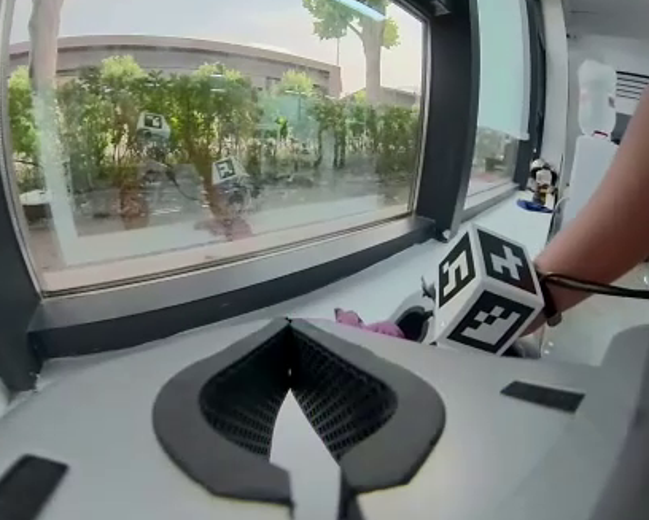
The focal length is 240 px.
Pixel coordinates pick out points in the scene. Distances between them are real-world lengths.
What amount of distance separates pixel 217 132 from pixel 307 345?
34.3cm

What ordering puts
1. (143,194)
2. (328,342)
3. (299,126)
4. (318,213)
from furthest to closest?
1. (318,213)
2. (299,126)
3. (143,194)
4. (328,342)

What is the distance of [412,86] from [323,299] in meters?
0.579

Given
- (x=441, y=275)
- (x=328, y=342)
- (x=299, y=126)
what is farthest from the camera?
(x=299, y=126)

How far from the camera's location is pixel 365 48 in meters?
0.389

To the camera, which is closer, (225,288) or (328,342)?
(328,342)

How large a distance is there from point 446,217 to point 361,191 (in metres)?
0.267

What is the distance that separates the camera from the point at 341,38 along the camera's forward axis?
34.8cm

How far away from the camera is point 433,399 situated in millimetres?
63

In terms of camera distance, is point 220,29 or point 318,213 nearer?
point 220,29

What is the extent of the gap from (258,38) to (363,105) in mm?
268

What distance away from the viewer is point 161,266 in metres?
0.338

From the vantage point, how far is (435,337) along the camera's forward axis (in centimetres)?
19.0

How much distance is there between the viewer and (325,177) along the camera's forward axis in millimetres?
476

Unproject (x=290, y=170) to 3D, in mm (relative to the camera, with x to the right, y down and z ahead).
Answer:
(-61, -164, 419)

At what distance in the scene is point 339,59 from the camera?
1.209 feet

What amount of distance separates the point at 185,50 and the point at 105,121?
0.151m

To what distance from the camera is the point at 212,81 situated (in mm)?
262

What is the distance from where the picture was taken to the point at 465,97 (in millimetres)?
487

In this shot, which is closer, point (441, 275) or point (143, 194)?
point (441, 275)

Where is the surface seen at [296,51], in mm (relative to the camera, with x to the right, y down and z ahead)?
(-37, -354, 313)

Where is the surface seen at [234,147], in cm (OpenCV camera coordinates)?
(-14.1, -17.7, 33.4)
